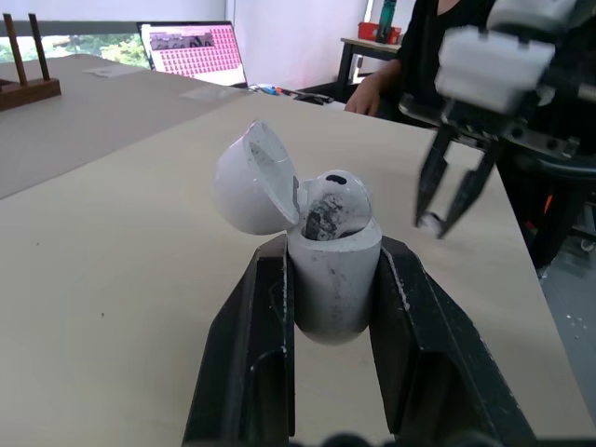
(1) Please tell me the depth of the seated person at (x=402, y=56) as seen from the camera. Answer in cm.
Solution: 92.8 centimetres.
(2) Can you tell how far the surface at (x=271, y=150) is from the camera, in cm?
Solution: 7.9 centimetres.
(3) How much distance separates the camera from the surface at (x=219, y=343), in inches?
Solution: 2.5 inches.
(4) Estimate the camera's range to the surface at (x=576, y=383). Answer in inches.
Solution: 7.4 inches.
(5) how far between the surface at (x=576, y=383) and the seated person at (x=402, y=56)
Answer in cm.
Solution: 90.7 centimetres.
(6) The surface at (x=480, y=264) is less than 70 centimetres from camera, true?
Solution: Yes.
